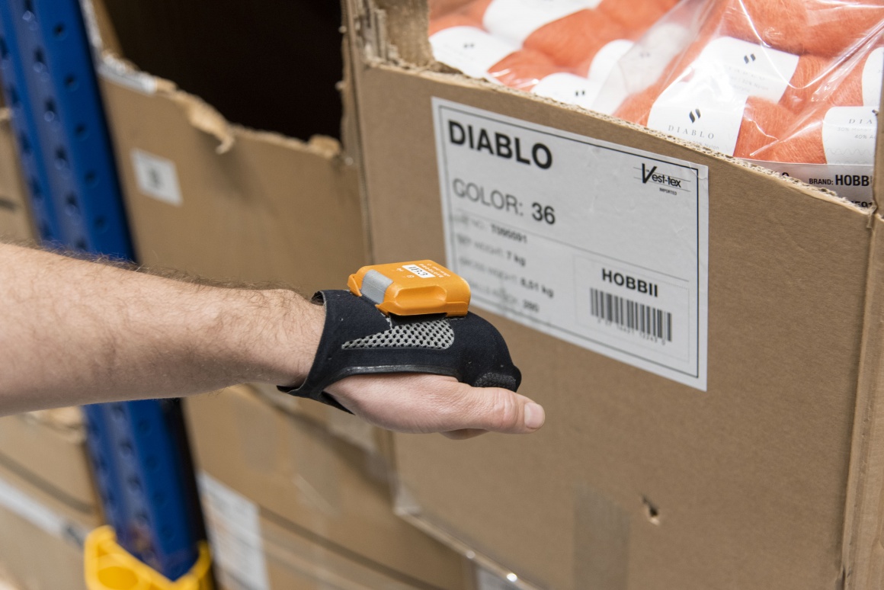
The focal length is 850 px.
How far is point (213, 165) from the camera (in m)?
0.819
